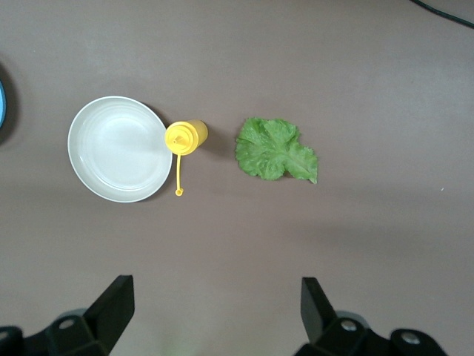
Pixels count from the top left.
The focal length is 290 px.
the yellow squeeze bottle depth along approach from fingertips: 237 millimeters
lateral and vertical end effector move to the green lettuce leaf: right 70 millimeters, then up 70 millimeters
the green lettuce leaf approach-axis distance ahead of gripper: 372 millimeters
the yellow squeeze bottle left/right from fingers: left 59 millimeters
